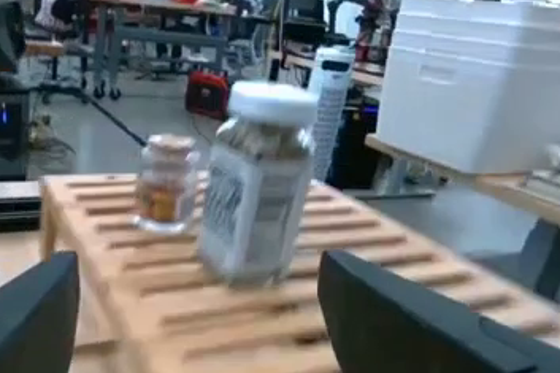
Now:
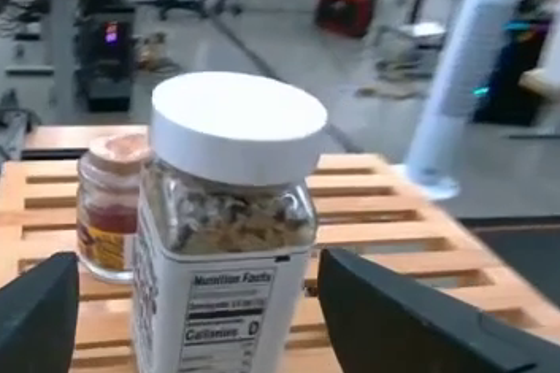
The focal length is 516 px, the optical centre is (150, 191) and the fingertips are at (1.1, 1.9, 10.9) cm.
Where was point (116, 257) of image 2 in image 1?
[170, 212]
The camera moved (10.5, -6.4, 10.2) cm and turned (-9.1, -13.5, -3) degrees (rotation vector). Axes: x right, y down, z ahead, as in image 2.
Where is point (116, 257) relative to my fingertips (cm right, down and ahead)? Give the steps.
Match in image 1: (170, 212)
Lens distortion: small
With the camera's turn undone = (170, 212) rotated by (9.1, 13.5, 3) degrees = (297, 133)
Shift in x = 297 - 116 = 181 px
Pixels from centre = 297 - 150 = 147 px
Depth = (focal length * move right - pixels from centre * move ahead) / shift = (516 * 10.5 - 147 * 10.2) / 181 = (5418 - 1499.4) / 181 = 3918.6 / 181 = 21.6 cm
Right of the camera = (x - centre x) * depth / focal length = (116 - 150) * 21.6 / 516 = -1.4 cm
Down from the camera = (y - centre y) * depth / focal length = (257 - 191) * 21.6 / 516 = 2.8 cm
From the fingertips = (right, down, depth) - fingertips = (-1.4, 2.8, 21.6) - (1.1, 1.9, 10.9) = (-2.5, 0.9, 10.7) cm
Is that point where the fingertips would close? no
